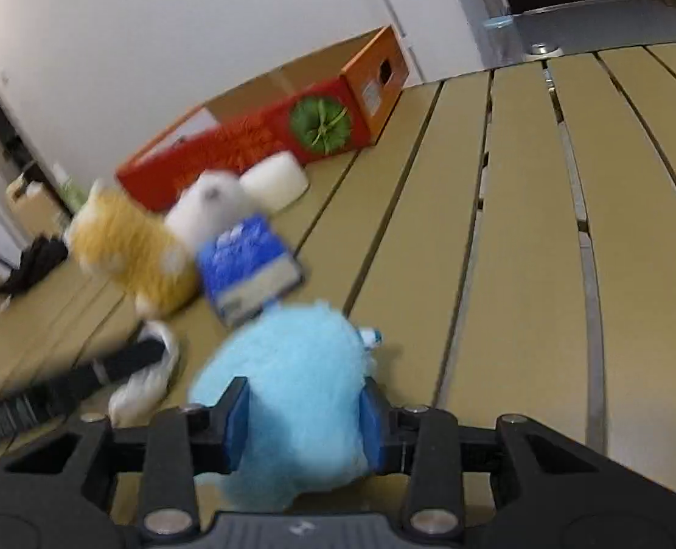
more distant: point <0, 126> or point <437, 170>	Point <0, 126>
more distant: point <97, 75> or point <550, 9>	Point <550, 9>
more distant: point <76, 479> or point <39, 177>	Point <39, 177>
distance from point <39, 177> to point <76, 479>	4.1m
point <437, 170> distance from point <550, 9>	3.6m
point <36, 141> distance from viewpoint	2.5m
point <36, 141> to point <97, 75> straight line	1.0m
